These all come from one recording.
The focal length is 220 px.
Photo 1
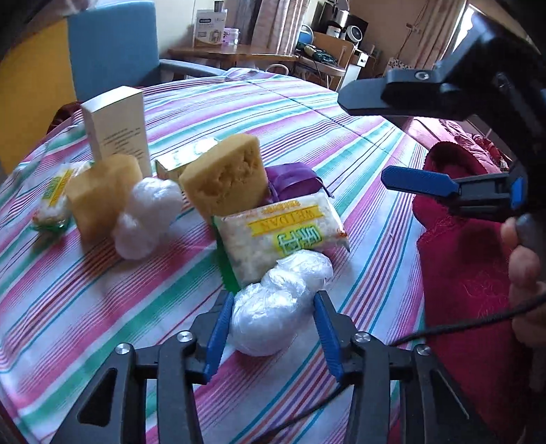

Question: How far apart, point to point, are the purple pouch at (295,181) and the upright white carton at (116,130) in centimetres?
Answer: 17.2 centimeters

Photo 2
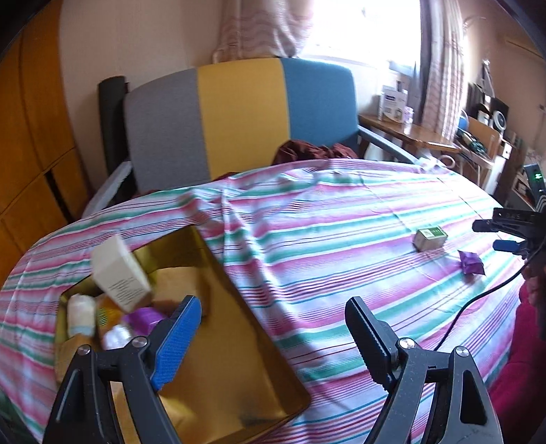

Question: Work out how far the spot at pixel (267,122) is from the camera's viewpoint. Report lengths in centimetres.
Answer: 88.7 centimeters

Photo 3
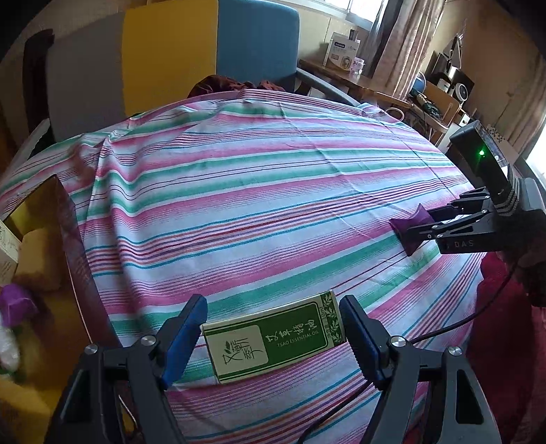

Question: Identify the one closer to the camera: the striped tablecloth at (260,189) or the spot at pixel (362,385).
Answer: the spot at pixel (362,385)

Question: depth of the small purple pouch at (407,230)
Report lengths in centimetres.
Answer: 23.4 centimeters

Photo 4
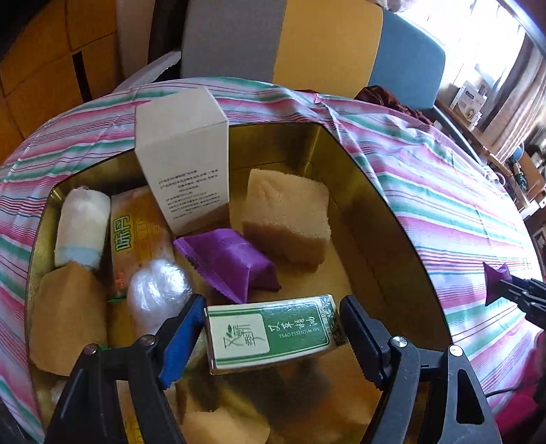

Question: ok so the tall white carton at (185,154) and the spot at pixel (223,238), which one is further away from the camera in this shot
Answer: the spot at pixel (223,238)

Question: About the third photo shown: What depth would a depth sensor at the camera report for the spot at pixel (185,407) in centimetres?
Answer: 9.9 centimeters

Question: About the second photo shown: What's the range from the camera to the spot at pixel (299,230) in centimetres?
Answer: 36.2 centimeters

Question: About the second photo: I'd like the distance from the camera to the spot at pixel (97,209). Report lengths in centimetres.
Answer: 54.0 centimeters

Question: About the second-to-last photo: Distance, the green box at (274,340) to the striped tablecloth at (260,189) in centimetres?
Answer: 19.0 centimeters

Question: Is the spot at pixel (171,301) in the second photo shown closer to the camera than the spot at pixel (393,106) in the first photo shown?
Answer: no

